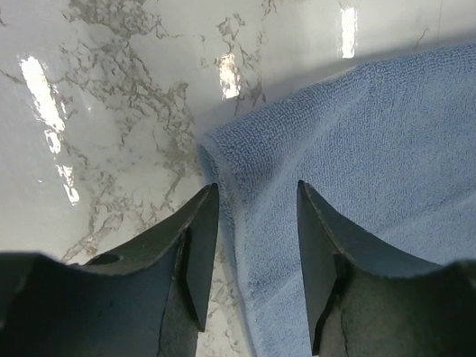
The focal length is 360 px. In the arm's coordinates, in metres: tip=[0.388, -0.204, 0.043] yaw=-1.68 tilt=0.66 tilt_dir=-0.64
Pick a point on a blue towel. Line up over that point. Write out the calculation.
Blue towel: pixel (420, 144)
Going straight down, the gripper lands at: (249, 184)
Error right in the picture ≈ 0.114 m
Error up in the picture ≈ -0.001 m
Picture right, in the arm's axes = (cos(yaw), sin(yaw)) = (cos(-1.68), sin(-1.68)) = (-0.109, -0.994)
Picture up, in the arm's axes = (-sin(yaw), cos(yaw)) = (0.994, -0.109)
Move = error right · picture right + error up · picture up = 0.114 · (-0.109, -0.994) + (-0.001) · (0.994, -0.109) = (-0.013, -0.113) m
Goal = tip + move = (0.388, -0.204) + (-0.013, -0.113) = (0.375, -0.317) m
Distance to move = √((-0.013)² + (-0.113)²) = 0.114 m
Already lined up (within 0.02 m)? 0.114 ≥ 0.02, so no
